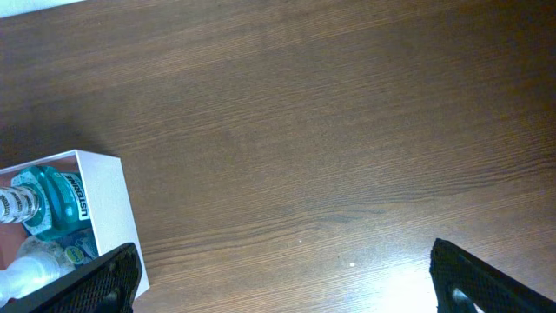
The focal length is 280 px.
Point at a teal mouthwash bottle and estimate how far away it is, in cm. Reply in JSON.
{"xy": [43, 203], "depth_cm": 27.7}
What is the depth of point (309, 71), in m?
0.427
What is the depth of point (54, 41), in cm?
43.2
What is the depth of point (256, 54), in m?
0.430
